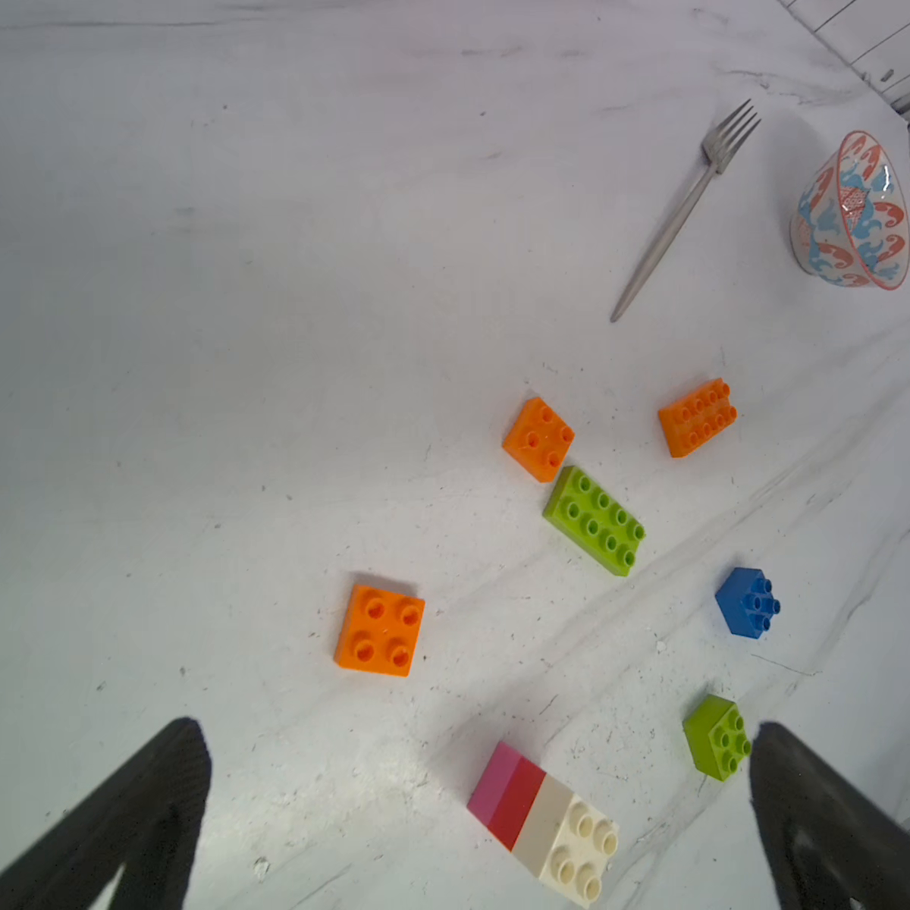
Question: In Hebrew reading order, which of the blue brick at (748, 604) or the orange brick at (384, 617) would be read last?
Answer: The orange brick

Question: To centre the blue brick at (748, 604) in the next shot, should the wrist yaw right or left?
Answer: Right

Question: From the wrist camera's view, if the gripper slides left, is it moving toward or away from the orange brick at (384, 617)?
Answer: Toward

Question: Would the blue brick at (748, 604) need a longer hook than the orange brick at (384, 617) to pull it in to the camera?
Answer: Yes

